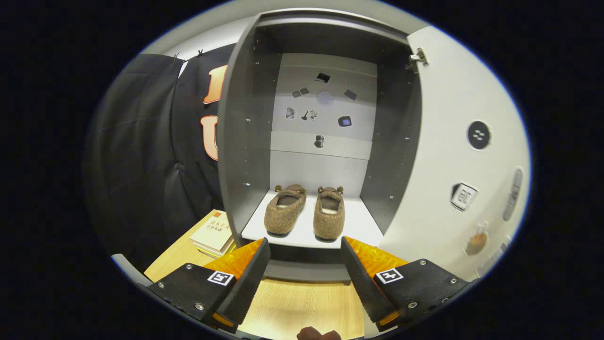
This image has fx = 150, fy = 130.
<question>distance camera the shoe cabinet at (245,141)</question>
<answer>That's 30.1 cm.</answer>
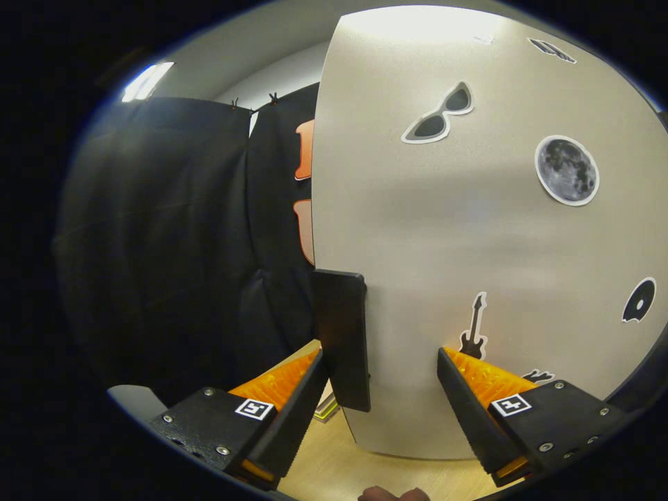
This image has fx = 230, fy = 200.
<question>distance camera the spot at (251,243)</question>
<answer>That's 98.3 cm.</answer>
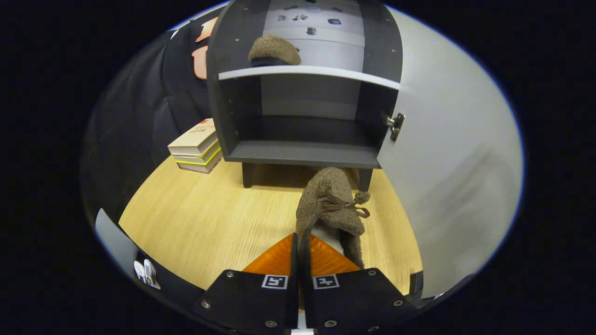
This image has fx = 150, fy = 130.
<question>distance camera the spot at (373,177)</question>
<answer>That's 40.5 cm.</answer>
